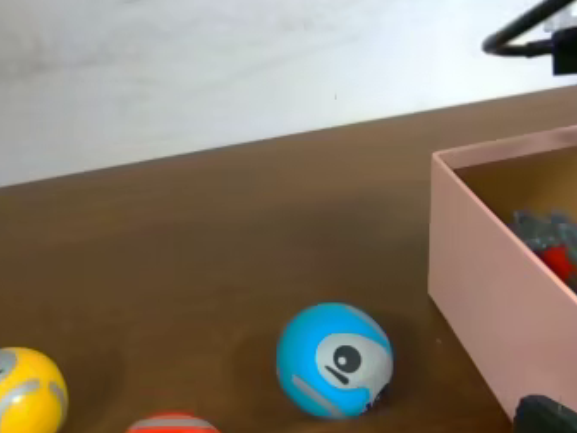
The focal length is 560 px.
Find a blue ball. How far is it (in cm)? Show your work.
Position in the image: (335, 356)
Opposite edges: (293, 320), (375, 402)
Size in pixels = √((375 − 293)² + (402 − 320)²) = 116 px
Actual size ≈ 5.6 cm
Depth = focal length × actual size / size in pixels = 560 × 5.6 / 116 = 27.0 cm
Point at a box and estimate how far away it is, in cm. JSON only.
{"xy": [545, 349], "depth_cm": 22.9}
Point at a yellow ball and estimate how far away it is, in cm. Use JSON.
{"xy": [11, 387], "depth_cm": 27.6}
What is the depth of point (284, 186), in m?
0.520
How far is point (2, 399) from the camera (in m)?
0.273
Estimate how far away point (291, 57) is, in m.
0.574
